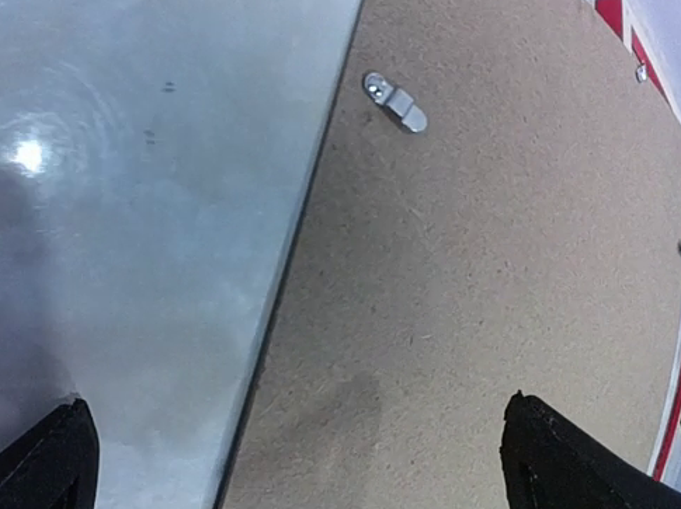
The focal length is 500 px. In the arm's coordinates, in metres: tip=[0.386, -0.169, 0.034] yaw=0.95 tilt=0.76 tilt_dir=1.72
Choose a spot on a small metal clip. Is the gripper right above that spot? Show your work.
Small metal clip: pixel (393, 98)
Where the gripper would land: (237, 399)
Gap right in the image ≈ 0.050 m
Gap up in the image ≈ 0.079 m
Image right, in the arm's axes = (cos(yaw), sin(yaw)) = (cos(0.95), sin(0.95)) = (0.582, 0.813)
Image up, in the arm's axes = (-sin(yaw), cos(yaw)) = (-0.813, 0.582)
Move = gap right × image right + gap up × image up = 0.050 × (0.582, 0.813) + 0.079 × (-0.813, 0.582) = (-0.035, 0.087) m
New position = tip + move = (0.386, -0.169) + (-0.035, 0.087) = (0.351, -0.082) m
Distance to move = √((-0.035)² + 0.087²) = 0.094 m
Lined up (within 0.02 m)? 0.094 ≥ 0.02, so no
